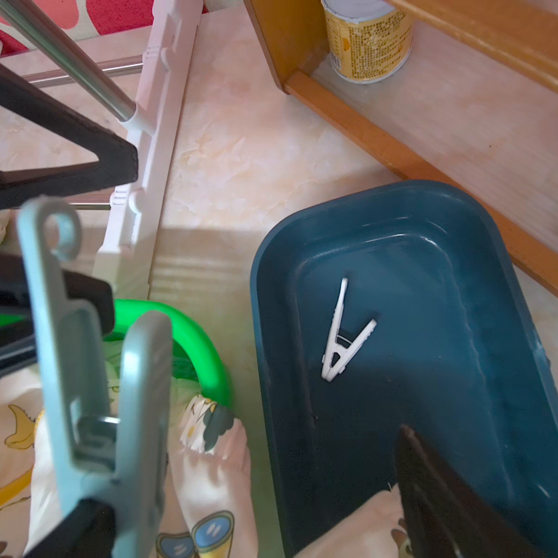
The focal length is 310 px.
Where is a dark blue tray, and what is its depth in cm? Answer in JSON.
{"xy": [449, 370], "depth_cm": 23.8}
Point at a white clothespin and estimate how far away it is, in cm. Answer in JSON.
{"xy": [331, 368], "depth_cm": 25.6}
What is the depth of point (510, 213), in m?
0.247
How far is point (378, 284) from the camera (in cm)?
26.7
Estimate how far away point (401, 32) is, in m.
0.255
